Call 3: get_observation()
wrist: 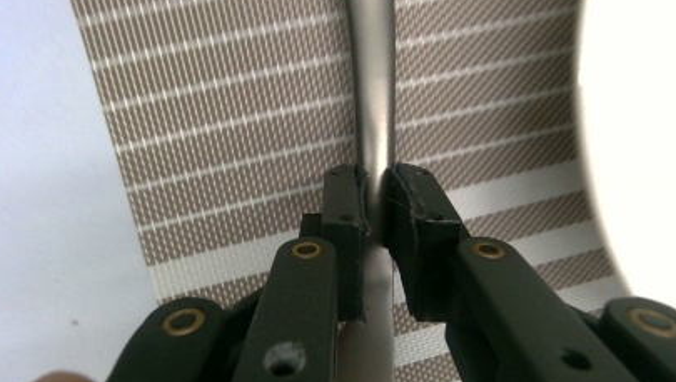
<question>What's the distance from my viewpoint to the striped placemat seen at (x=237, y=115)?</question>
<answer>Maybe 12 cm.</answer>
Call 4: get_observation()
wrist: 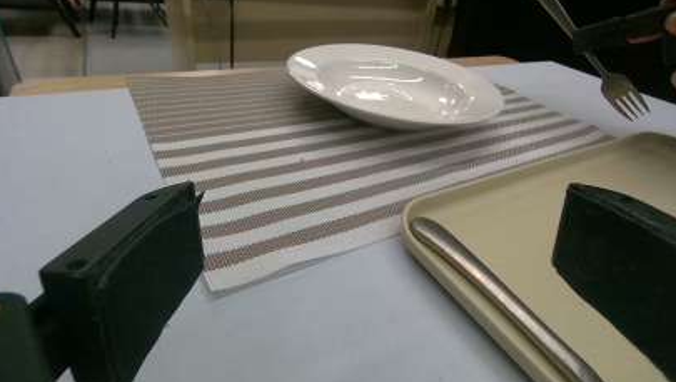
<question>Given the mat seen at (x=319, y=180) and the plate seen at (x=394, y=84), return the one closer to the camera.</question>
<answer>The mat is the nearer one.</answer>
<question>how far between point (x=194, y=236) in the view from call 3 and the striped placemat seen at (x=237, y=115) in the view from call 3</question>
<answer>Approximately 4 cm.</answer>
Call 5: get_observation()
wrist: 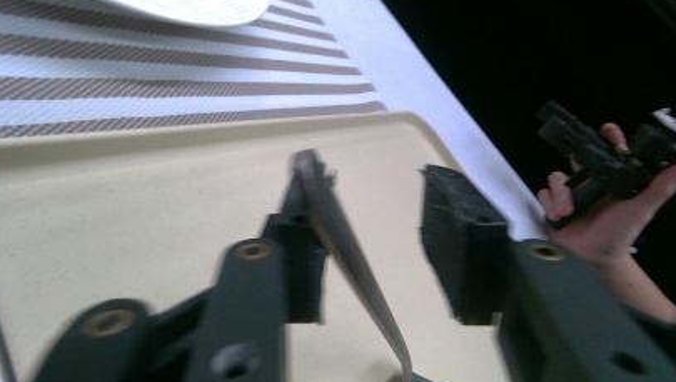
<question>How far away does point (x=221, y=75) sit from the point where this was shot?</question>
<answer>About 22 cm from the camera.</answer>
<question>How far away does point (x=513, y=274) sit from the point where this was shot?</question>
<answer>I'd say 7 cm.</answer>
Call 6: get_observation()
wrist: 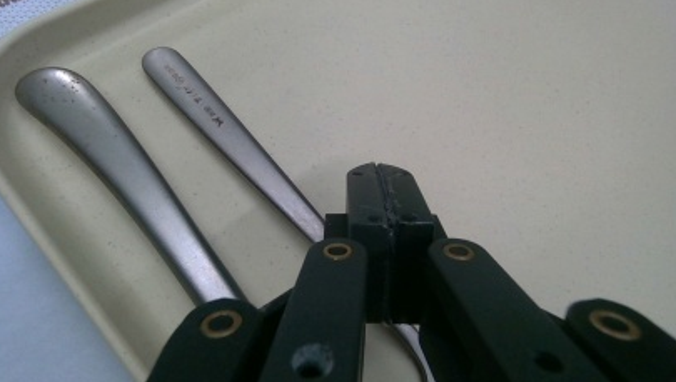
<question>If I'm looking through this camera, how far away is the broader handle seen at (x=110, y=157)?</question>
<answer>Approximately 10 cm.</answer>
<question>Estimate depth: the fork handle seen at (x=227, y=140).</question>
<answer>It's about 12 cm away.</answer>
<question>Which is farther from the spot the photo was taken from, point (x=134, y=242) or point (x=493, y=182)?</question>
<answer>I think point (x=493, y=182).</answer>
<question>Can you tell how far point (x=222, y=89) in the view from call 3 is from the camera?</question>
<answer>Approximately 12 cm.</answer>
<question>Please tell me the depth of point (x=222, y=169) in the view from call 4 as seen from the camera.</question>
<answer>The camera is 25 cm from point (x=222, y=169) in the view from call 4.</answer>
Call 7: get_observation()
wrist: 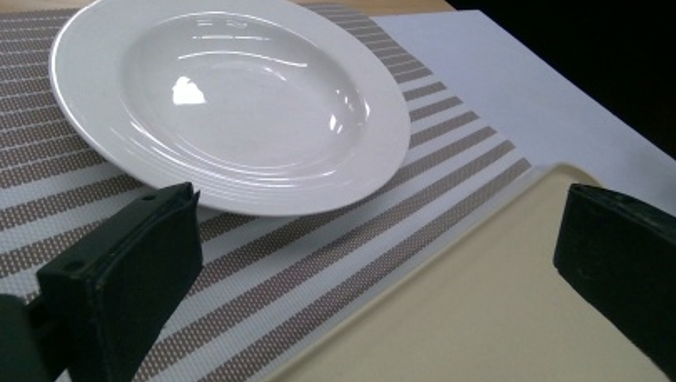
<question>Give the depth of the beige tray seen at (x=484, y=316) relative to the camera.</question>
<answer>Somewhere near 21 cm.</answer>
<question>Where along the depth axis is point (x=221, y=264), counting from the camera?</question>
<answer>18 cm, roughly.</answer>
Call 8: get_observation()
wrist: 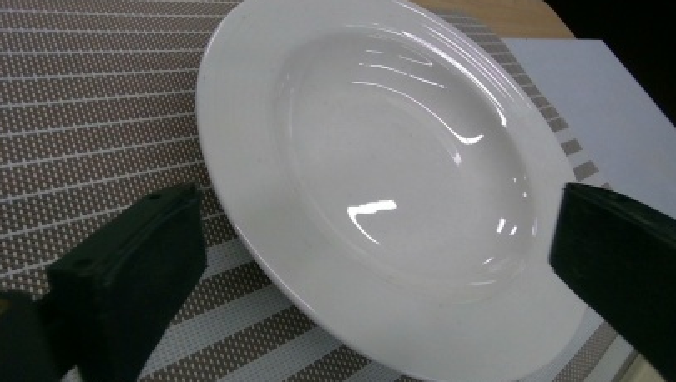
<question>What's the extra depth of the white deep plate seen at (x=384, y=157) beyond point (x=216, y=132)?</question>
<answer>Just about 7 cm.</answer>
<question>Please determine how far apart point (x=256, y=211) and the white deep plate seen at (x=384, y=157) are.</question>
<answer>Just about 10 cm.</answer>
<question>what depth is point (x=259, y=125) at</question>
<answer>Its depth is about 14 cm.</answer>
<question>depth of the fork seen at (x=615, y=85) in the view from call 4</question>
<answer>I'd estimate 36 cm.</answer>
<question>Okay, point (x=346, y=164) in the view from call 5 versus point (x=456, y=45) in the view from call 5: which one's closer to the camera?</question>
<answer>Point (x=346, y=164) in the view from call 5 is closer to the camera.</answer>
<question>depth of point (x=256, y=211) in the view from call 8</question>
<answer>Roughly 12 cm from the viewpoint.</answer>
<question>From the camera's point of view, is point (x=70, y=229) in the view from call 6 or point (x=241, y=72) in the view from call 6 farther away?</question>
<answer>Point (x=241, y=72) in the view from call 6, I'd say.</answer>
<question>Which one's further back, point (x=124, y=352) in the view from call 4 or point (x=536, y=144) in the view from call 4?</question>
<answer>Probably point (x=536, y=144) in the view from call 4.</answer>
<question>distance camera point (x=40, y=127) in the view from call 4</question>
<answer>27 cm.</answer>
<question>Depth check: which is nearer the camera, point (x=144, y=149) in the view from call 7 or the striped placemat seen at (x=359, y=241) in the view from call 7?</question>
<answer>Point (x=144, y=149) in the view from call 7 is closest.</answer>
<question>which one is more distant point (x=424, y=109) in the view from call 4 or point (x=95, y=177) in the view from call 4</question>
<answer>Point (x=424, y=109) in the view from call 4.</answer>
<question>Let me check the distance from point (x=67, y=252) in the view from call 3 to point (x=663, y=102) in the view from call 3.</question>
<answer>I'd say 20 cm.</answer>
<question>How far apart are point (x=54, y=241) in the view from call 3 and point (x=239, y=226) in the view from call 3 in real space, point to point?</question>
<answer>Roughly 6 cm in a straight line.</answer>
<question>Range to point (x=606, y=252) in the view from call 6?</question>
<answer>Estimated at 13 cm.</answer>
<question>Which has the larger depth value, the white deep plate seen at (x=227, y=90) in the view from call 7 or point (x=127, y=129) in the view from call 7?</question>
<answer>Looks like the white deep plate seen at (x=227, y=90) in the view from call 7.</answer>
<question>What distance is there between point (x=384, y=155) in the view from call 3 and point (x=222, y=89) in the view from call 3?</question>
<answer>The distance is about 6 cm.</answer>
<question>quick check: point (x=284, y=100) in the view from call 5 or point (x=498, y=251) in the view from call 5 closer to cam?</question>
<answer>Point (x=498, y=251) in the view from call 5 is closest.</answer>
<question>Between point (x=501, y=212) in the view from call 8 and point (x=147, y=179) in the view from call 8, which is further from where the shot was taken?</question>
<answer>Farther: point (x=501, y=212) in the view from call 8</answer>
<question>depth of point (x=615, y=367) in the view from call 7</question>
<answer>22 cm from the camera.</answer>
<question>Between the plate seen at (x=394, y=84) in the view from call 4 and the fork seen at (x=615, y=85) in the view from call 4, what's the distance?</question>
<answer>They're about 22 cm apart.</answer>
